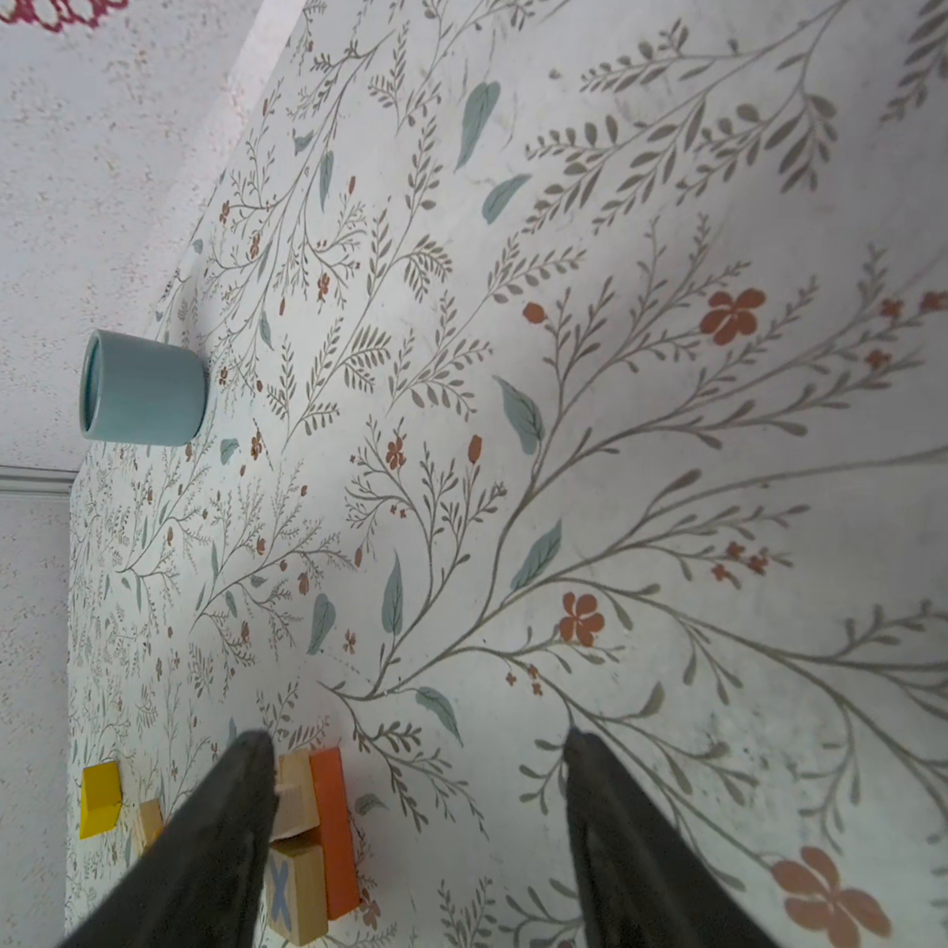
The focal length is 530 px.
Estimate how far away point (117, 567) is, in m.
0.58
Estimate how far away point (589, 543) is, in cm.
16.3
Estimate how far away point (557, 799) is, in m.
0.17
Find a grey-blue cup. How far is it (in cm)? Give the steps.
Position in the image: (142, 400)
Edges: (135, 442), (151, 340)
Size in the image = sqrt((151 - 135)^2 + (442 - 340)^2) = 103 px
Physical size ≈ 7.2 cm
Distance = focal length * physical size / size in the image = 530 * 7.2 / 103 = 37.0 cm
